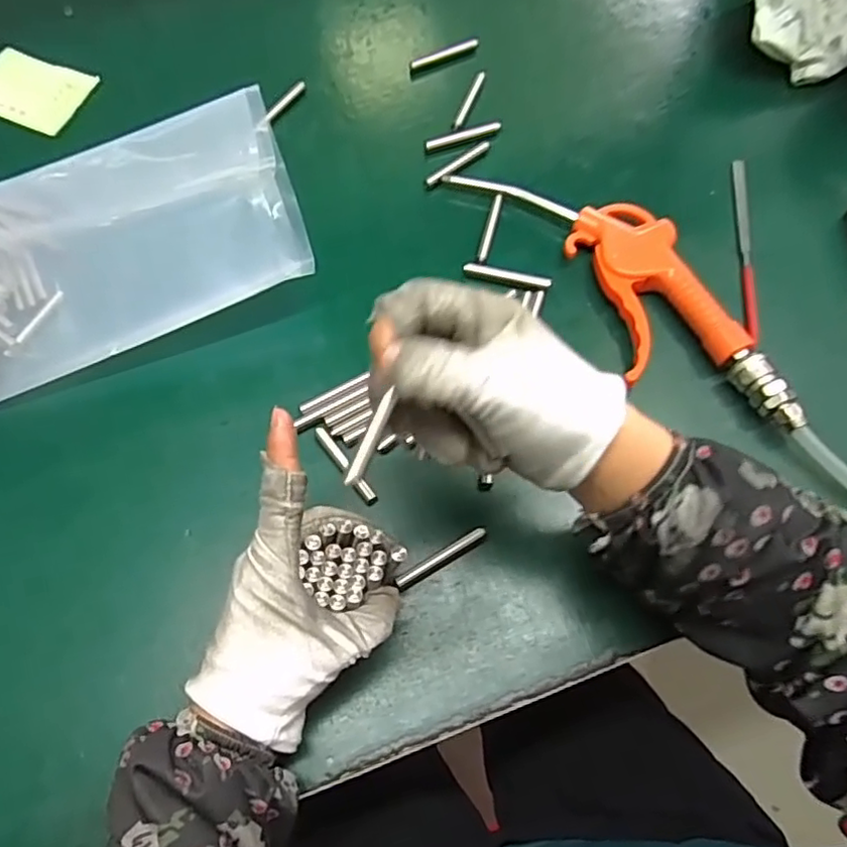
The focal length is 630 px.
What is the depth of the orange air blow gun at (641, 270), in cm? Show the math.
Edges: (447, 179), (805, 425)
Actual size ~ 28.3 cm
Size in pixels = sqrt((805 - 447)**2 + (425 - 179)**2) = 434 px
Depth = focal length * actual size / size in pixels = 630 * 28.3 / 434 = 41.1 cm
